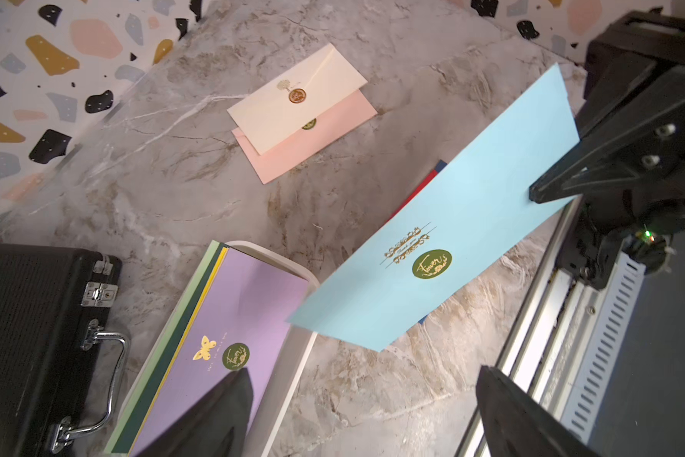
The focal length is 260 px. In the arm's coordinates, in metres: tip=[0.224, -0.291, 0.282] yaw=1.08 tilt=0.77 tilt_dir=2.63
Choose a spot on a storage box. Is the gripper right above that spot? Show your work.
Storage box: at (303, 355)
Where the gripper would land: (360, 346)
Error right in the image ~ -0.063 m
Error up in the image ~ -0.016 m
Image right, in the arm's axes = (cos(yaw), sin(yaw)) = (cos(1.08), sin(1.08)) = (0.471, 0.882)
Image up, in the arm's axes = (-sin(yaw), cos(yaw)) = (-0.882, 0.471)
Move = error right * image right + error up * image up = -0.063 * (0.471, 0.882) + (-0.016) * (-0.882, 0.471) = (-0.016, -0.063) m
Goal = tip + move = (0.224, -0.291) + (-0.016, -0.063) = (0.208, -0.354) m
Length of the move = sqrt((-0.016)**2 + (-0.063)**2) = 0.065 m
Lined up (within 0.02 m)? 0.065 >= 0.02, so no
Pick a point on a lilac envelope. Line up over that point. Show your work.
Lilac envelope: at (247, 311)
Where the gripper would land: (360, 346)
Error right in the image ~ -0.136 m
Error up in the image ~ 0.030 m
Image right, in the arm's axes = (cos(yaw), sin(yaw)) = (cos(1.08), sin(1.08)) = (0.471, 0.882)
Image up, in the arm's axes = (-sin(yaw), cos(yaw)) = (-0.882, 0.471)
Move = error right * image right + error up * image up = -0.136 * (0.471, 0.882) + 0.030 * (-0.882, 0.471) = (-0.091, -0.106) m
Goal = tip + move = (0.224, -0.291) + (-0.091, -0.106) = (0.133, -0.397) m
Length of the move = sqrt((-0.091)**2 + (-0.106)**2) = 0.140 m
Lined up to begin with (within 0.02 m)? 0.140 >= 0.02, so no
